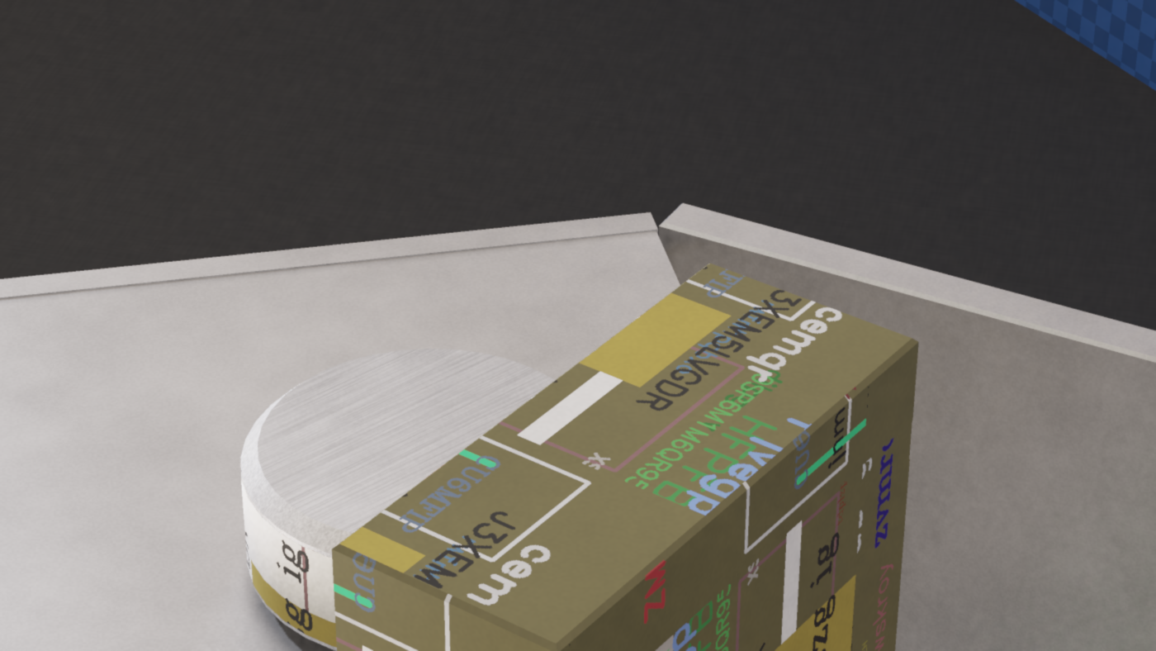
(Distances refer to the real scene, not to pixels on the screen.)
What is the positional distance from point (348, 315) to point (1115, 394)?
204mm

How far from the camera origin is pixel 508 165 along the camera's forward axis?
12.745 feet

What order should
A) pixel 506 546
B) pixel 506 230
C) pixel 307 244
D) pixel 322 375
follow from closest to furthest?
pixel 506 546
pixel 322 375
pixel 506 230
pixel 307 244

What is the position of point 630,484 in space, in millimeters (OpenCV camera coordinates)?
(7, 23, 424)

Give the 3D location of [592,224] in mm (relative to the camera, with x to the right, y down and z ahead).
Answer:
(4, -28, 833)

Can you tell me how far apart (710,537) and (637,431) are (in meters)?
0.023

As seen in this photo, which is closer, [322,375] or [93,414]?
[322,375]

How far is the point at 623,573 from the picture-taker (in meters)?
0.407

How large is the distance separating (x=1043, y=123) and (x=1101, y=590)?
10.552ft

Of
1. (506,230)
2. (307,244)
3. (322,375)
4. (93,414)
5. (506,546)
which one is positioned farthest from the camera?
(307,244)

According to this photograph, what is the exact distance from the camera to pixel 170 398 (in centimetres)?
76.0

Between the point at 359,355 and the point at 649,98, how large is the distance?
10.765 ft

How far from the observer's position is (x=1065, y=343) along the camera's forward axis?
0.788 m

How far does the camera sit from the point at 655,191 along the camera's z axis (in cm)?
383.0

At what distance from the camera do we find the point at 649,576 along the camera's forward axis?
0.408m

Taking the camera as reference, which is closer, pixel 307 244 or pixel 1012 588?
pixel 1012 588

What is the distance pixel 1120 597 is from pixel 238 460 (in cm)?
25.0

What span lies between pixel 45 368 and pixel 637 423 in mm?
365

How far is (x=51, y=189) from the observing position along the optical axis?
12.563 feet

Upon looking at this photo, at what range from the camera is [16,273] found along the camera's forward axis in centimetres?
365.6

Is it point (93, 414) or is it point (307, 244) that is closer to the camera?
point (93, 414)

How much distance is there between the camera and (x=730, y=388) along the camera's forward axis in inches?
17.52

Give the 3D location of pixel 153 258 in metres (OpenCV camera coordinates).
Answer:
(-0.524, -0.082, 3.686)
